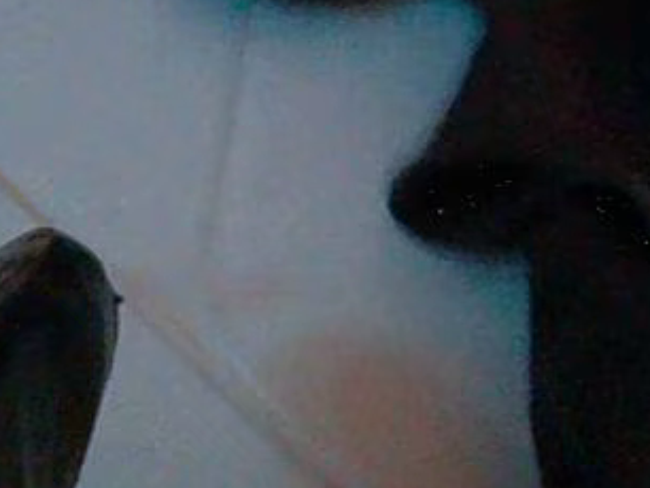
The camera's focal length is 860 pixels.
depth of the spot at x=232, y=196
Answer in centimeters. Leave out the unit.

15.9

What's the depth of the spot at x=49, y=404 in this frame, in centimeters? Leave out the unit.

8.2

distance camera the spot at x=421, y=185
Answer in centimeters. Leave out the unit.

12.8

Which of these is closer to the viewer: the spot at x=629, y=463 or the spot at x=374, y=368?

spot at x=629, y=463

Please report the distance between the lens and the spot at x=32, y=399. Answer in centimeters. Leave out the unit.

7.8

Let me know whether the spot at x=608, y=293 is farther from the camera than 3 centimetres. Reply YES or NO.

YES

